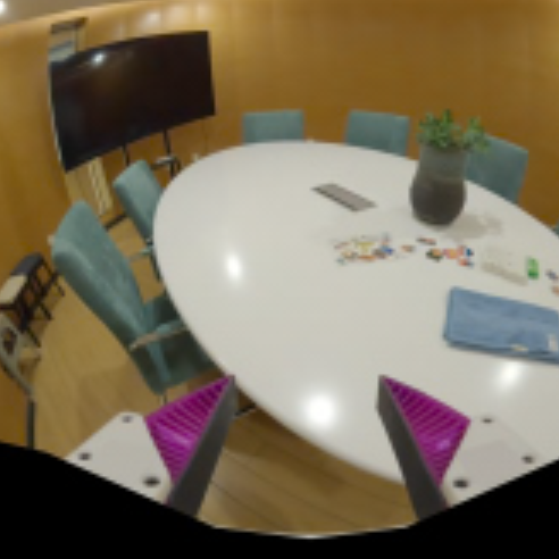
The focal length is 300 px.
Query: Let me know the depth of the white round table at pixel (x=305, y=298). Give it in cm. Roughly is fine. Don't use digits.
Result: Seventy-two centimetres
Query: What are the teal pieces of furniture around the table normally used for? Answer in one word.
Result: Sitting
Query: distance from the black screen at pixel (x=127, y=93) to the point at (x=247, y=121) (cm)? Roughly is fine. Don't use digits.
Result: One hundred twenty-two centimetres
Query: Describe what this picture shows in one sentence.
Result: A gripper with two purple-ribbed fingers faces a large white table with a potted plant, a folded blue cloth and some small colourful items on it, with teal chairs around it and a big dark screen behind.
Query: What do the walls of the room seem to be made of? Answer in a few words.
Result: Wood or wood-look panels
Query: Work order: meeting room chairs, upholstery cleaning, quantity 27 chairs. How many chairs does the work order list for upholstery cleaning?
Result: The work order lists 27 chairs for upholstery cleaning.
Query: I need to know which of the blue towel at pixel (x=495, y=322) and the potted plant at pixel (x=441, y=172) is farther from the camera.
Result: The potted plant
